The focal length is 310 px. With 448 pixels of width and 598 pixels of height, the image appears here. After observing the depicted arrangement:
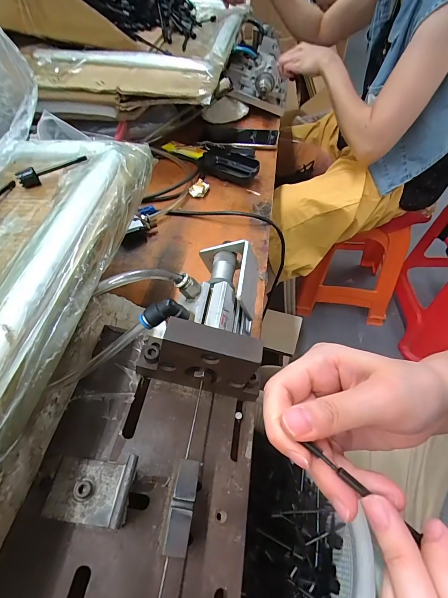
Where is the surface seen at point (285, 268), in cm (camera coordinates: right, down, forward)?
(15.2, -7.5, 75.4)

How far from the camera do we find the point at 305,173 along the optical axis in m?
1.01

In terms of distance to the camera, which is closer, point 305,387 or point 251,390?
point 305,387

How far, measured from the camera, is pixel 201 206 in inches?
19.57

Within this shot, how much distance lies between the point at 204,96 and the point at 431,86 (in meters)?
0.43

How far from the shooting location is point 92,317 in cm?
29.5

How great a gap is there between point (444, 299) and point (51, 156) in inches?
40.89

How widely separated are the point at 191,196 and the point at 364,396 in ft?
1.43

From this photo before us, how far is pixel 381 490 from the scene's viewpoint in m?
0.15

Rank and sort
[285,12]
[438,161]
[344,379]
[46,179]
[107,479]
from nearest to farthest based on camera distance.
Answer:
1. [344,379]
2. [107,479]
3. [46,179]
4. [438,161]
5. [285,12]

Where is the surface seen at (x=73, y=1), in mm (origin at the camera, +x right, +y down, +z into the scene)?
(-257, -507, 522)

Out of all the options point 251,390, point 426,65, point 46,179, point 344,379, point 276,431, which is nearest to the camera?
point 276,431

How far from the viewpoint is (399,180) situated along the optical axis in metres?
0.70

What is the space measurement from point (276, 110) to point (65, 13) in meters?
0.44

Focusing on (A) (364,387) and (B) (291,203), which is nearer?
(A) (364,387)

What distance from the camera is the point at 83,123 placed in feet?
1.99

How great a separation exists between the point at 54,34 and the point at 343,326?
1165 millimetres

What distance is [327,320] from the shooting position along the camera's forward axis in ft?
3.91

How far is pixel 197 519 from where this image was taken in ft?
0.69

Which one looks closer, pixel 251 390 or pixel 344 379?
pixel 344 379

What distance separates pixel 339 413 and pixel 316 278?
983 millimetres

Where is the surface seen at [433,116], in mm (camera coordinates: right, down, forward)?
(423, -369, 619)

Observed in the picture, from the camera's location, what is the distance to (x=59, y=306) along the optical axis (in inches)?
7.63
